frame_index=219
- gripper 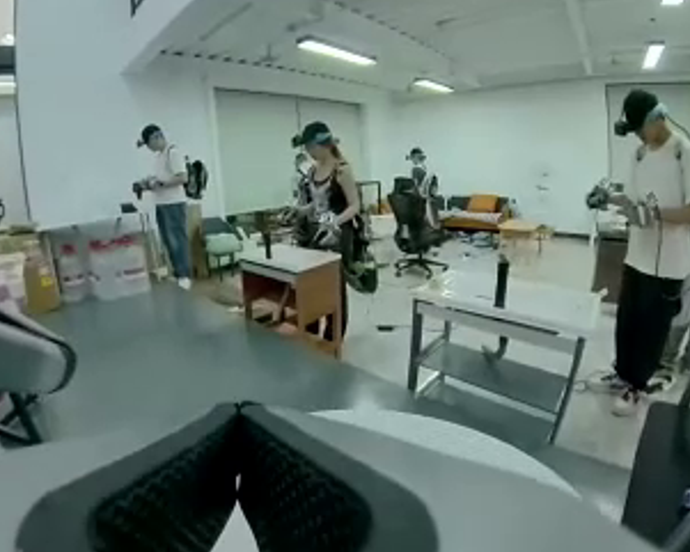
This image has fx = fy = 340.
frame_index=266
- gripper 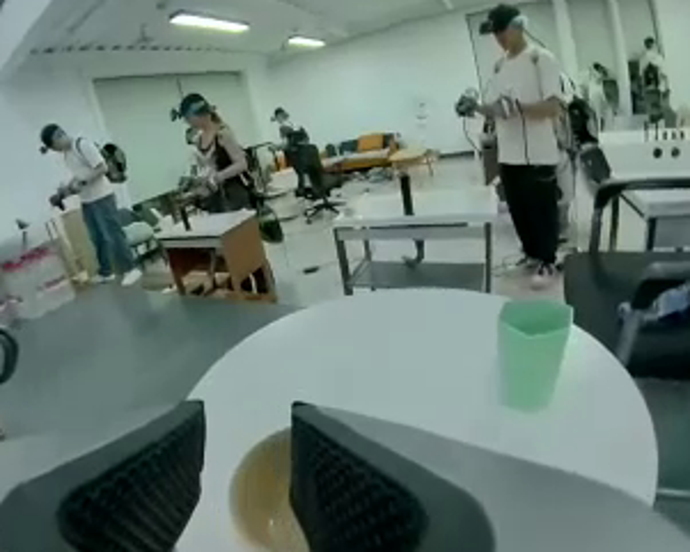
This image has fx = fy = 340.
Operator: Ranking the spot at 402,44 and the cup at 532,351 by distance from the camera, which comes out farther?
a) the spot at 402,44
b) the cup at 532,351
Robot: a) the spot at 402,44
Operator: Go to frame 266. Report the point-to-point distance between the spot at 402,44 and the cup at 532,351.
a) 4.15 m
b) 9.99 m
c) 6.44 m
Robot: c) 6.44 m
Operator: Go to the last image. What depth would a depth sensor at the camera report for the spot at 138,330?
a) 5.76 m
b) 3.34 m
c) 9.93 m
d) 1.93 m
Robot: d) 1.93 m
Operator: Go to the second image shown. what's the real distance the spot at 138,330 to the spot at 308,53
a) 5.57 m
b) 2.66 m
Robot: a) 5.57 m
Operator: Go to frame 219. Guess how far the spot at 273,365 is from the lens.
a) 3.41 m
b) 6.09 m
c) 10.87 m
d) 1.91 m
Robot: d) 1.91 m
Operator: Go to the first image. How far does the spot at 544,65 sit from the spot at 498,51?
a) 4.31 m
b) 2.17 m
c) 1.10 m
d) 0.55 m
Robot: c) 1.10 m
